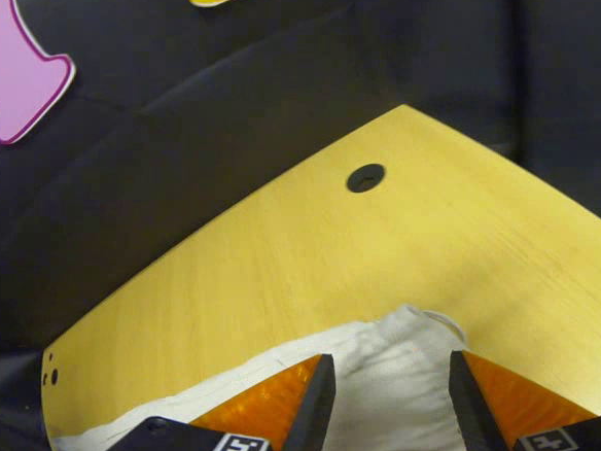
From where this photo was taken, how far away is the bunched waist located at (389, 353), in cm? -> 21.0
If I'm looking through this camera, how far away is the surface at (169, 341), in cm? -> 35.5
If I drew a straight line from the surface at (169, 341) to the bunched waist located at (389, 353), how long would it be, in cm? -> 27.2
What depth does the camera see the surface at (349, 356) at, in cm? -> 22.4
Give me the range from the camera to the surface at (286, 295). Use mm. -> 320
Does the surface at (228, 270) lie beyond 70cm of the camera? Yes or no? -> No.
